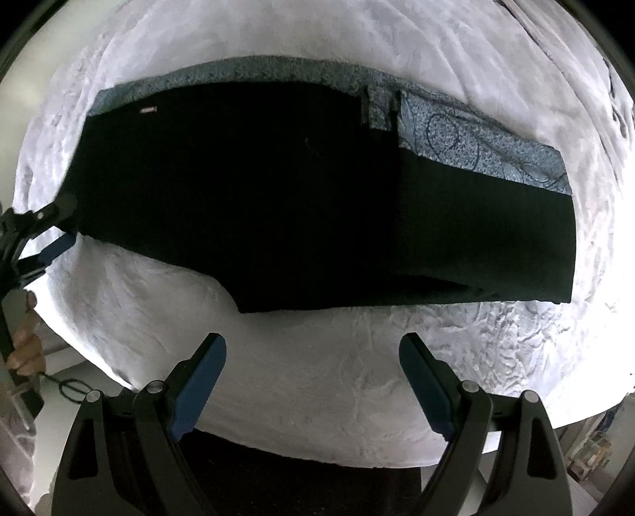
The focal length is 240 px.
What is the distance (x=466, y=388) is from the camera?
6.3cm

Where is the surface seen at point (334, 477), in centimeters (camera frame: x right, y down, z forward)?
(2.0, 18.7, 15.9)

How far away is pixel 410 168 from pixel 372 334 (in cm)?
11.6

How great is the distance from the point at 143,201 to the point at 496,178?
0.916 ft

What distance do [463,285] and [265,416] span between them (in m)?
0.182

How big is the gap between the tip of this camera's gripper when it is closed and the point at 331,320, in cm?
4.0

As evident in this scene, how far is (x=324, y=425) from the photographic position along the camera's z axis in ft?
0.537

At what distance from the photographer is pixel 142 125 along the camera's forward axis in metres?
0.152

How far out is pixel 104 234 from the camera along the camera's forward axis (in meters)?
0.165

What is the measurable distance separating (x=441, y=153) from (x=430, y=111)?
0.034m

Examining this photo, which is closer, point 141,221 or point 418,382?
point 418,382

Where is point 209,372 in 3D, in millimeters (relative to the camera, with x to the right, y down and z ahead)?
(-44, 44, 91)

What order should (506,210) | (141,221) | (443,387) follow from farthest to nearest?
(141,221)
(506,210)
(443,387)

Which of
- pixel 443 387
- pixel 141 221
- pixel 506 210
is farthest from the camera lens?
pixel 141 221

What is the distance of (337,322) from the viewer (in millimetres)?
167

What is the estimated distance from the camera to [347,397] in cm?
16.4

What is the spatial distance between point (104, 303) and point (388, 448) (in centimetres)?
29.1

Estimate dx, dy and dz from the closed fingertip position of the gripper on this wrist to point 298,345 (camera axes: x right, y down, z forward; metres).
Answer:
(-0.011, 0.017, 0.039)

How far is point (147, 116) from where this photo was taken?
0.150 meters

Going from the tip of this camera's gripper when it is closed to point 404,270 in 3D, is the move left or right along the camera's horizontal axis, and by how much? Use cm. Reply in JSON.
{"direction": "right", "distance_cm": 5.6}

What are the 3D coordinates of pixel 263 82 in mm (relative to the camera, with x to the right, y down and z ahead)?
(-38, -146, 144)

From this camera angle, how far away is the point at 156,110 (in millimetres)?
149

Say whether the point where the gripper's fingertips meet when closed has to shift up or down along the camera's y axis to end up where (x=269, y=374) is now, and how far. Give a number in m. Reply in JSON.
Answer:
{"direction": "down", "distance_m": 0.041}

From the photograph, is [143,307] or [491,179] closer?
[491,179]

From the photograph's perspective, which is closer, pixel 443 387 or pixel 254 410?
pixel 443 387

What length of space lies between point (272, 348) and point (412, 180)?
5.88 inches

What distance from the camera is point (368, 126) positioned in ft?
0.485
